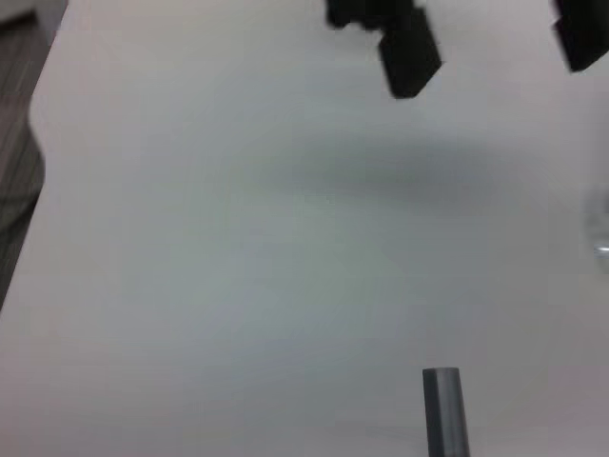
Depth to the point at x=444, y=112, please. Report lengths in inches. 13.7 in
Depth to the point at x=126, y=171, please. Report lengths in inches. 12.5 in
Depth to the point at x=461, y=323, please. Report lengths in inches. 11.0 in
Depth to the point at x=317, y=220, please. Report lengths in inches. 12.0 in
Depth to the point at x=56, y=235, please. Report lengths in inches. 11.6 in
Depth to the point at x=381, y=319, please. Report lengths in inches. 11.0 in
